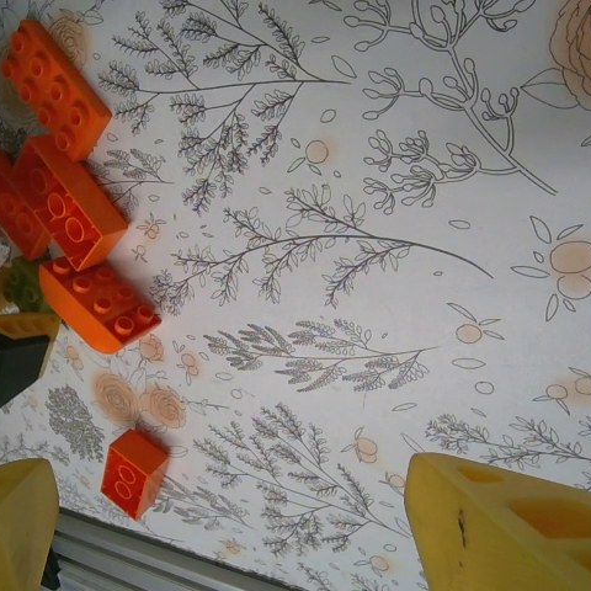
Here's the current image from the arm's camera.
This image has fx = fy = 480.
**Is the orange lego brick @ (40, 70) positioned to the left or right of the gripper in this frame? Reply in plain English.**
Left, no doubt.

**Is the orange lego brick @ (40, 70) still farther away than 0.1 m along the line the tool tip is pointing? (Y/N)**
Y.

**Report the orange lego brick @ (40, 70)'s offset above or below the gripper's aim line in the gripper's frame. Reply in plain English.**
Shift 0.073 m up.

